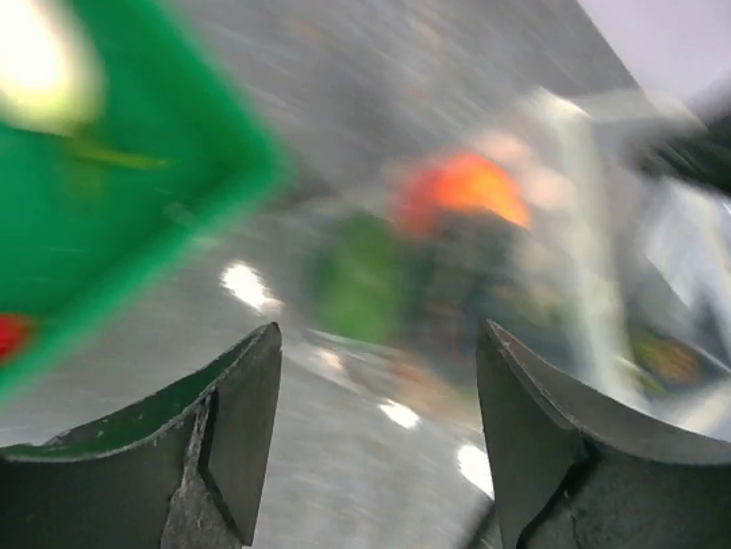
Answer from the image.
Question: how about pixel (139, 61), is it farther than 0.1m from the camera
A. Yes B. No
Answer: A. Yes

Question: Pick the nearer of pixel (283, 240) and pixel (230, 438).
A. pixel (283, 240) B. pixel (230, 438)
Answer: B. pixel (230, 438)

Question: Distance, pixel (15, 176) to pixel (584, 62)?
A. 1.956m B. 0.516m C. 1.005m D. 3.809m
Answer: B. 0.516m

Question: please estimate depth for pixel (485, 112)
A. 0.480m B. 0.265m
Answer: A. 0.480m

Question: What is the distance between the camera and pixel (584, 62)?
A. 0.904m B. 0.540m
Answer: B. 0.540m

Question: How far is pixel (15, 176) beyond pixel (68, 503) as seen from the camera?
A. 0.468m B. 0.813m C. 0.270m
Answer: C. 0.270m

